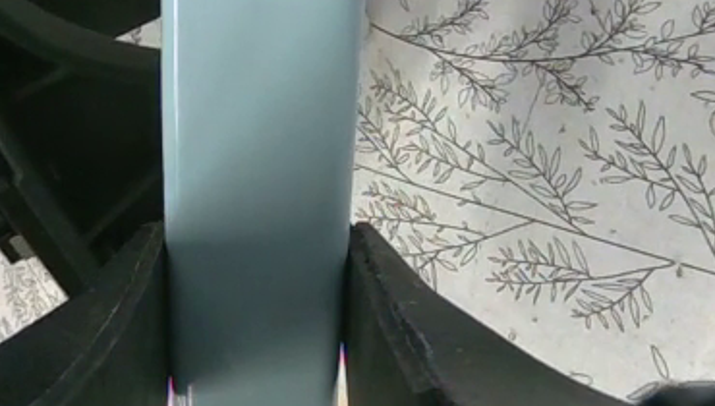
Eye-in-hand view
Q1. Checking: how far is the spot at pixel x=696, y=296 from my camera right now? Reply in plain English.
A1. The z-distance from the camera to the spot at pixel x=696, y=296 is 0.235 metres.

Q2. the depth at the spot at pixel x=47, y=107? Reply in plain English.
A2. In this image, the depth of the spot at pixel x=47, y=107 is roughly 0.171 metres.

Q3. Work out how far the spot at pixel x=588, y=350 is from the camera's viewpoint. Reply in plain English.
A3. From the lens, the spot at pixel x=588, y=350 is about 0.253 metres away.

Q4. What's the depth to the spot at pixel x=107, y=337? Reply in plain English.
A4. The spot at pixel x=107, y=337 lies at roughly 0.090 metres from the camera.

